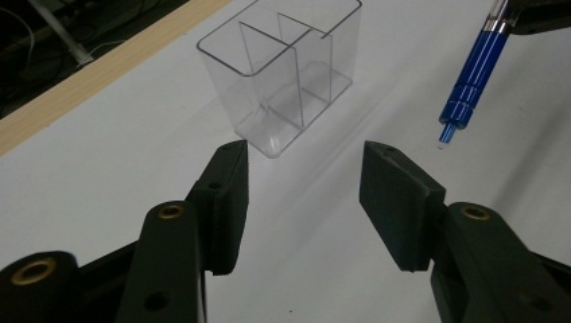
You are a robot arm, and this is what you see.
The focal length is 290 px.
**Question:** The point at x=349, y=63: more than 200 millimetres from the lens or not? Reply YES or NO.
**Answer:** YES

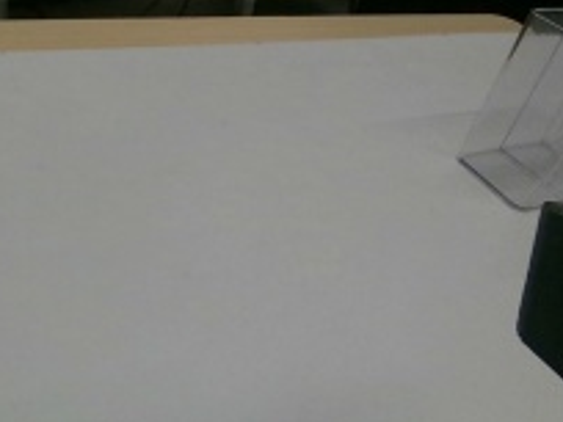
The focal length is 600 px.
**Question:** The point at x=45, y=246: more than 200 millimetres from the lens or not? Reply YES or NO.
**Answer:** YES

